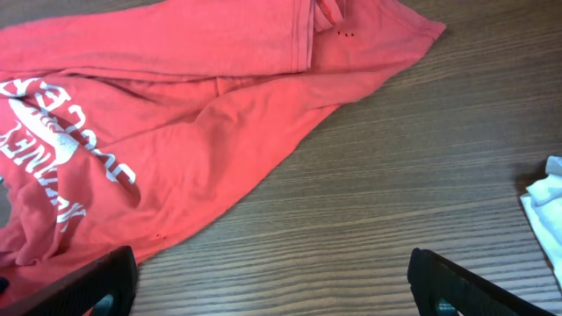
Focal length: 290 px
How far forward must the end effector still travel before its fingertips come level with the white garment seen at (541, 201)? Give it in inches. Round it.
5
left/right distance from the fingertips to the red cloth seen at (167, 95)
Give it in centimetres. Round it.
left by 12
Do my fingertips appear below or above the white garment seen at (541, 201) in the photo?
Below
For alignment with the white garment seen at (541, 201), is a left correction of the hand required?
Nope
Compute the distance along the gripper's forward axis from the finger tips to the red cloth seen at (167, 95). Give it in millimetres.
237
